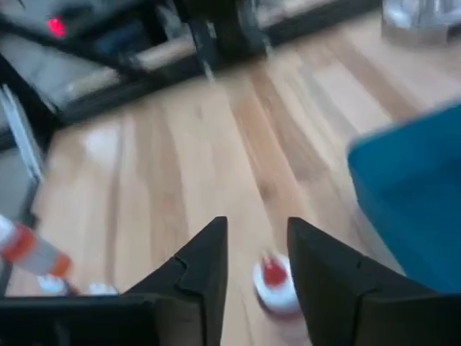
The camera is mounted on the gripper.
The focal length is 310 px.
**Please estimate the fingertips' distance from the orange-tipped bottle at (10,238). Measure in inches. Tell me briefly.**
Close to 11.7 in.

